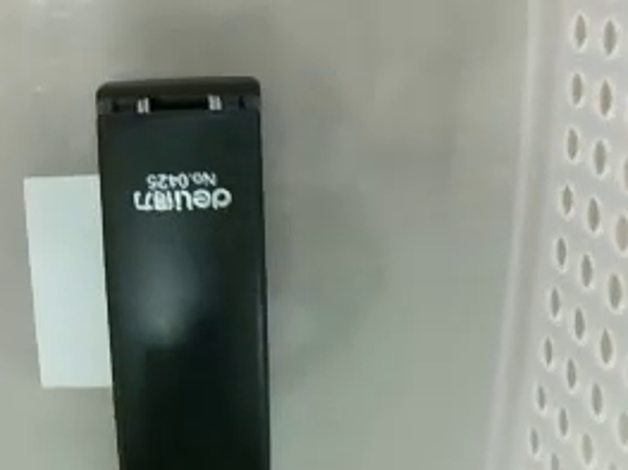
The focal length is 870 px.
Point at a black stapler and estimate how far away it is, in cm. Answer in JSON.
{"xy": [187, 402], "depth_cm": 15.1}
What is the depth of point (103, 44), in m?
0.167
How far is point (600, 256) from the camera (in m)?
0.161
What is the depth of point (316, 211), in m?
0.184
